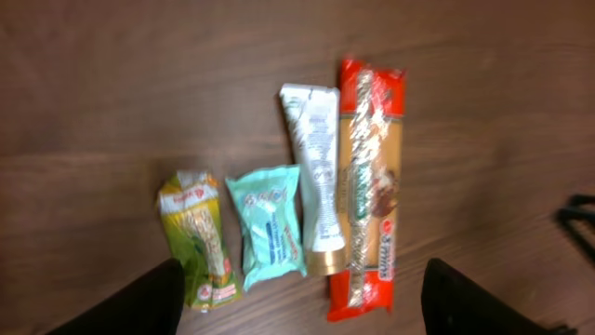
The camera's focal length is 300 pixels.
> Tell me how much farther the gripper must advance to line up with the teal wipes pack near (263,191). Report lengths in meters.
about 0.206 m
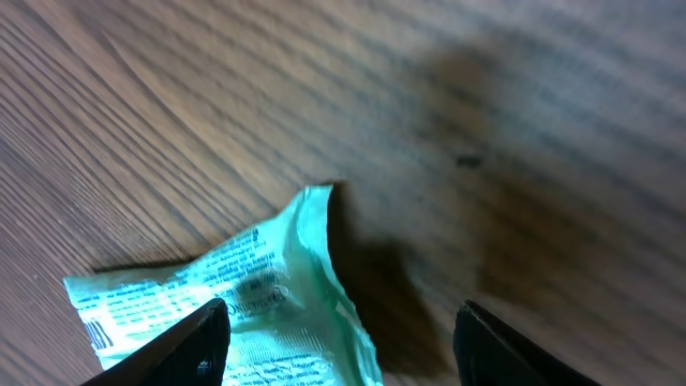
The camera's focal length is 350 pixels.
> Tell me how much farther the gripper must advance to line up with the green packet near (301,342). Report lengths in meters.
about 0.013 m
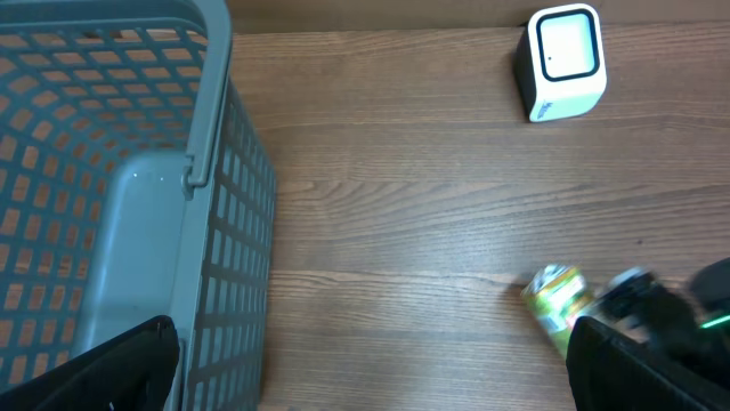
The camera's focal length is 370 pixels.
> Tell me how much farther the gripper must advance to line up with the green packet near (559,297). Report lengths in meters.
about 0.230 m
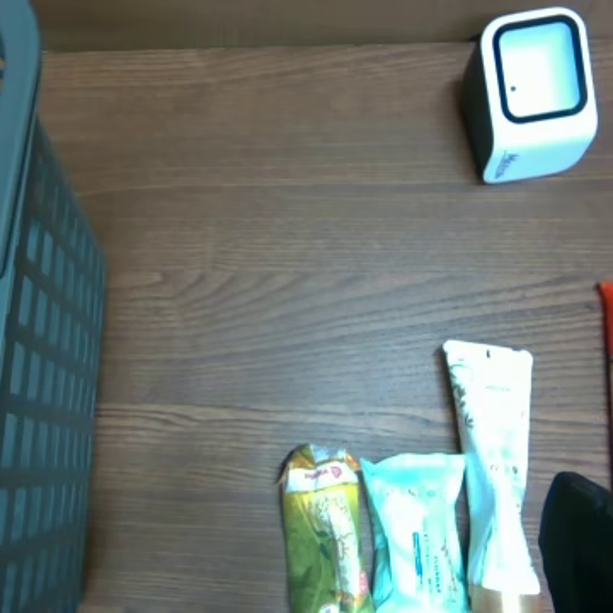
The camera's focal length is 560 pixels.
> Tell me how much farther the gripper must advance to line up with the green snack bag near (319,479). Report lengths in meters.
about 0.249 m
